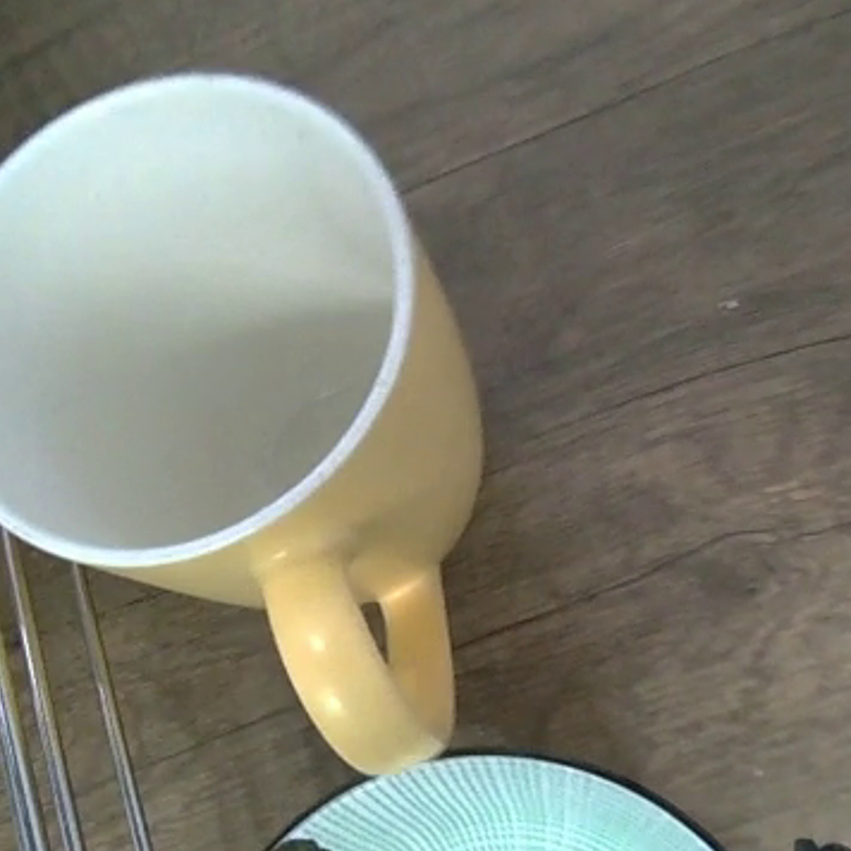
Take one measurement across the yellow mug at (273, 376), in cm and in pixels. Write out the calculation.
Physical span ≈ 6.9 cm
Edges: (137, 577), (398, 194)
Span in the image = √((398 - 137)² + (577 - 194)²) = 463 px
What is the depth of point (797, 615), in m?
0.223
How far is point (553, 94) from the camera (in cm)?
25.8
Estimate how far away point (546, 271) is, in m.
0.248
